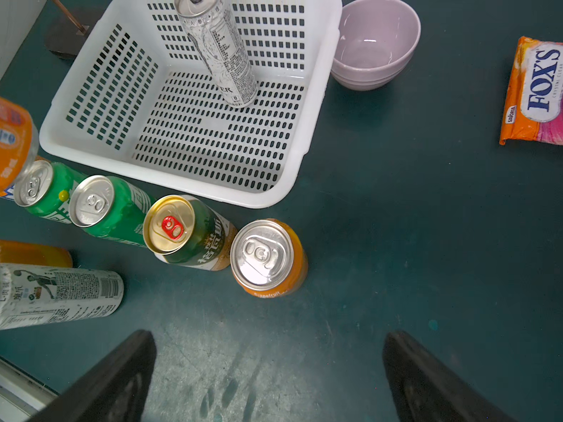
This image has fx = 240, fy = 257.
### How far is the fingertip position from the green can near x=110, y=206 (centimeters)?
22.9

### fingertips to the silver can near x=3, y=296 under 56 centimetres? (Y/N)
Y

### how far is the orange can near x=270, y=265 off the gripper centerline, left or right (centimeters)? Count right as positive.
0.4

### Ignoring left-right and up-down, how far ahead of the fingers along the gripper's axis is the orange can near x=270, y=265 (centimeters)?
9.6

